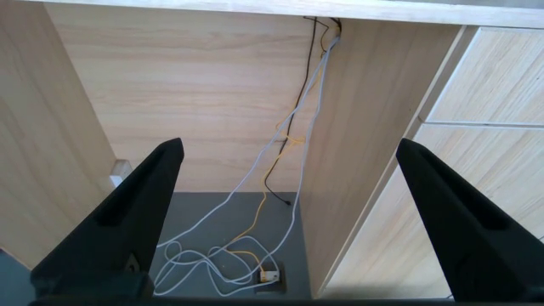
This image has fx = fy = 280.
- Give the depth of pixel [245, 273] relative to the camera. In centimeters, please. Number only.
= 102.8
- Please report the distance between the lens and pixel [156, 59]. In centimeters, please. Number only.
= 80.4
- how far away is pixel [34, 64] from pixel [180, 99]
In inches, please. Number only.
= 13.9
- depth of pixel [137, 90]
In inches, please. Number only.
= 34.3
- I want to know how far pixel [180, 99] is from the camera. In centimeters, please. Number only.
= 89.8
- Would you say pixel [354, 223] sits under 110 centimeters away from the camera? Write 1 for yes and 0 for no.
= 1
